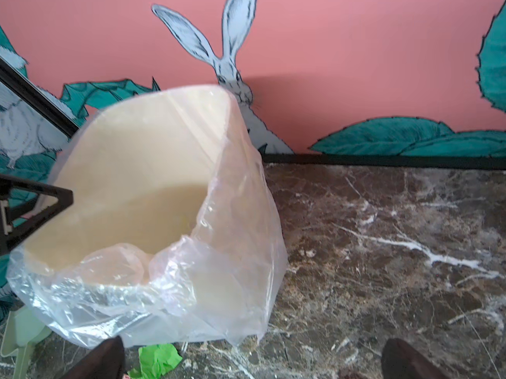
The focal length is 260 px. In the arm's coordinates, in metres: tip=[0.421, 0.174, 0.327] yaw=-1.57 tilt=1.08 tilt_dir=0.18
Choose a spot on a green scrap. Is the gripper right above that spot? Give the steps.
Green scrap: at (156, 364)
Spot straight below the gripper: (326, 377)
Offset right in the image ≈ -0.255 m
Offset up in the image ≈ 0.021 m
Image right, in the arm's axes = (cos(yaw), sin(yaw)) = (cos(-1.57), sin(-1.57)) = (0.001, -1.000)
Image up, in the arm's axes = (-sin(yaw), cos(yaw)) = (1.000, 0.001)
Move = offset right × image right + offset up × image up = -0.255 × (0.001, -1.000) + 0.021 × (1.000, 0.001) = (0.021, 0.255) m
Goal = tip + move = (0.421, 0.174) + (0.021, 0.255) = (0.442, 0.429) m
Length of the move = √(0.021² + 0.255²) = 0.256 m
Lined up (within 0.02 m)? 0.256 ≥ 0.02, so no
